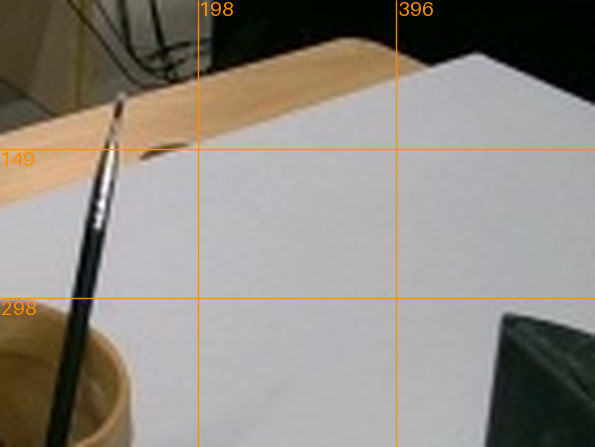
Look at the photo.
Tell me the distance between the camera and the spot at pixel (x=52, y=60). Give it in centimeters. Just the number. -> 179.6
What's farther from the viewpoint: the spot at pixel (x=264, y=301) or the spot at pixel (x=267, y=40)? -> spot at pixel (x=267, y=40)
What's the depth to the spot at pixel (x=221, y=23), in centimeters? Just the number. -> 161.9
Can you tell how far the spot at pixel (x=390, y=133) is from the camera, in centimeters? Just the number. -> 55.9
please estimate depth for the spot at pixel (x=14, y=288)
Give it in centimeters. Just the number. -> 37.6
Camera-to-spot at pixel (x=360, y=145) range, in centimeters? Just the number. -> 54.0
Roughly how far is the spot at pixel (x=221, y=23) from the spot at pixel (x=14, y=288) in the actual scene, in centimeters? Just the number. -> 129.7
